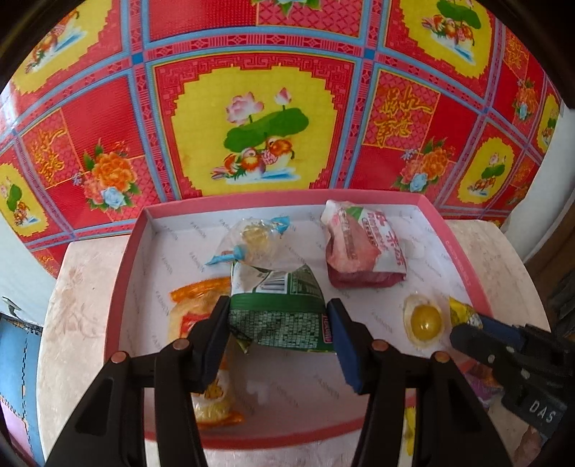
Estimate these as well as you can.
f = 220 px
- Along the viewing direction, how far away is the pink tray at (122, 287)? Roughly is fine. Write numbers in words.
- Five inches.
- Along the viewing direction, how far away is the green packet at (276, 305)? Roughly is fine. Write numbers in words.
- Four inches.
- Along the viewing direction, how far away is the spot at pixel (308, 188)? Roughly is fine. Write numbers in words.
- Seven inches.
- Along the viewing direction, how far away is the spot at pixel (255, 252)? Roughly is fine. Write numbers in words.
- Six inches.
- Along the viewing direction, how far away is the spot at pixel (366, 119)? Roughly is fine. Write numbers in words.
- Five inches.
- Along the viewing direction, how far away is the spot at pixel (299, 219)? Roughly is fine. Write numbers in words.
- Eight inches.
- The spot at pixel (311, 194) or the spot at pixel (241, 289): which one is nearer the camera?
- The spot at pixel (241, 289).
